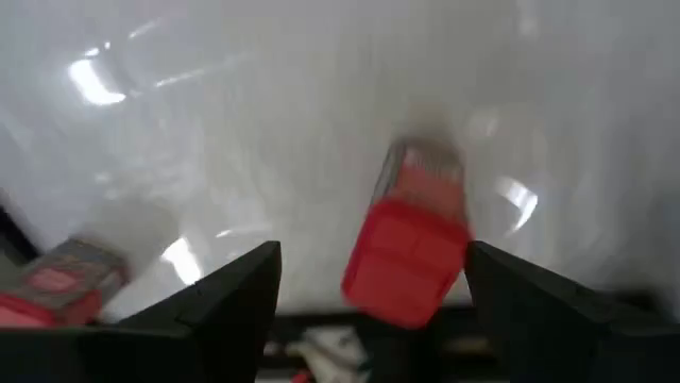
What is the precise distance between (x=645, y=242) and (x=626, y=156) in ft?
0.196

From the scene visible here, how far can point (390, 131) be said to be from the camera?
0.708 ft

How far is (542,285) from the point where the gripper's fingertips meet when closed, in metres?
0.049

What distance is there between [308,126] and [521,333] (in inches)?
7.05

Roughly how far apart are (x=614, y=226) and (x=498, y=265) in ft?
0.580

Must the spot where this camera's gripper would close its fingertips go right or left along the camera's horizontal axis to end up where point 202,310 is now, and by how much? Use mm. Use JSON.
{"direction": "left", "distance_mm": 36}

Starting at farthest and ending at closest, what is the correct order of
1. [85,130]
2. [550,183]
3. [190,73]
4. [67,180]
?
[67,180], [85,130], [190,73], [550,183]

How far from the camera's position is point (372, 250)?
154 mm

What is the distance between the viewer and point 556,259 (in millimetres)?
229

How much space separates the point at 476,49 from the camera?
0.605 ft

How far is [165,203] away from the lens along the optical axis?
0.289 metres

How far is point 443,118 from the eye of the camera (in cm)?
20.5

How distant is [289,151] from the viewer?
0.239 meters

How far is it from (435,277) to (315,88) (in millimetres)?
133

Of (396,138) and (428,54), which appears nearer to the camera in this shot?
(428,54)

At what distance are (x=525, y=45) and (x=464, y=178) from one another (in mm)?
80

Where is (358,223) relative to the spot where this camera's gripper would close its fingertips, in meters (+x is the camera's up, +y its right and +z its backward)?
(-0.002, 0.001, -0.143)

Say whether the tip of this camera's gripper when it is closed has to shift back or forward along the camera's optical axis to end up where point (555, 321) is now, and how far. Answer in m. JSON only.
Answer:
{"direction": "back", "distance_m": 0.042}

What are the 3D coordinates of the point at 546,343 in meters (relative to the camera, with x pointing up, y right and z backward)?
(-0.030, 0.042, -0.070)

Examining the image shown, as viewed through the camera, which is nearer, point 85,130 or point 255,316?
point 255,316

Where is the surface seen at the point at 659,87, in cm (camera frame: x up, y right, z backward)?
(5.4, 16.0, -17.3)

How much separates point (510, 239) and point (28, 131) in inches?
15.43

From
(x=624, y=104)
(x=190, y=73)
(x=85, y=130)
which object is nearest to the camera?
(x=624, y=104)

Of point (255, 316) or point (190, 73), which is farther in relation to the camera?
point (190, 73)

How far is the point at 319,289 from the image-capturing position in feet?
0.956

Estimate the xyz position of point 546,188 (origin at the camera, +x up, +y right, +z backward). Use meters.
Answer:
(0.004, 0.125, -0.209)

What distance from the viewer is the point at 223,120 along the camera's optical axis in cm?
24.0
